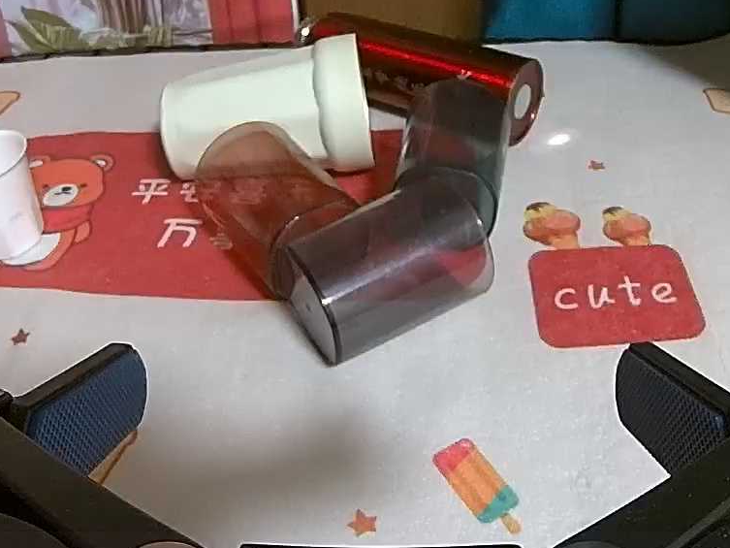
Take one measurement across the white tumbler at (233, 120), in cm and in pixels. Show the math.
Actual span ≈ 13.4 cm
Edges: (159, 132), (366, 99)
Span in pixels = √((366 − 159)² + (132 − 99)²) = 210 px
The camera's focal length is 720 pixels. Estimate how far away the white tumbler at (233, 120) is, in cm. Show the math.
Depth = focal length × actual span ÷ span in pixels = 720 × 13.4 ÷ 210 = 45.9 cm
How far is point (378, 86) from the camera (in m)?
0.529
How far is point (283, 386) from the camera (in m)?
0.341
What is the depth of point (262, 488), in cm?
29.3
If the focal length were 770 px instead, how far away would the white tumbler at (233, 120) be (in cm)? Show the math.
Depth = focal length × actual span ÷ span in pixels = 770 × 13.4 ÷ 210 = 49.1 cm
